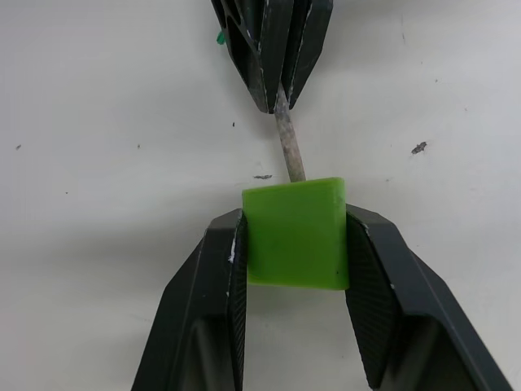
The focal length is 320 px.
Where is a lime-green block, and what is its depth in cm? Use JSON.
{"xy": [295, 220], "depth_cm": 8.6}
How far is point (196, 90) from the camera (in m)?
0.113
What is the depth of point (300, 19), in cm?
8.6
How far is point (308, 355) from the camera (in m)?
0.081
